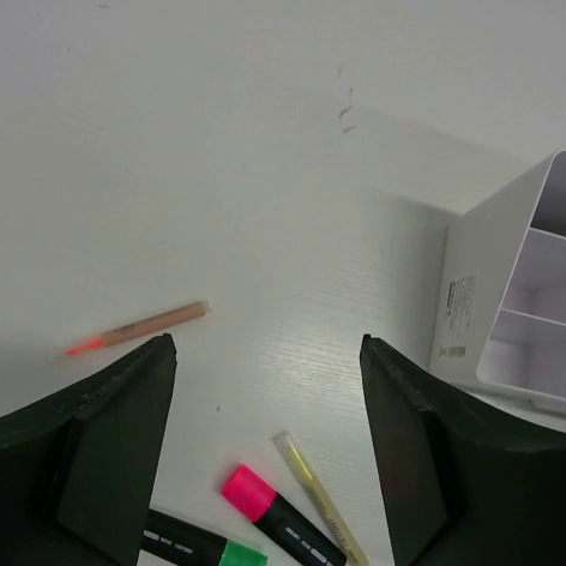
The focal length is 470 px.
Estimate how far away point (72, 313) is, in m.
0.344
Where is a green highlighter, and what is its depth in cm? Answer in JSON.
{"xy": [199, 549], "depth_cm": 31.7}
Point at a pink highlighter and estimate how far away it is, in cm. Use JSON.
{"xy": [281, 519], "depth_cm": 33.0}
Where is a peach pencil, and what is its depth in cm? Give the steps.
Pixel: (139, 329)
Endpoints: (65, 353), (208, 306)
Size in pixels = √((208 − 65)² + (353 − 306)²) = 151 px
Real size ≈ 10.8 cm
Distance from the camera = focal length × real size ÷ size in pixels = 470 × 10.8 ÷ 151 = 33.6 cm
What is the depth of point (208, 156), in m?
0.386
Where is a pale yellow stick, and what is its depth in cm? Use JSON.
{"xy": [321, 500], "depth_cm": 34.6}
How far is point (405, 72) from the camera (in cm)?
43.6
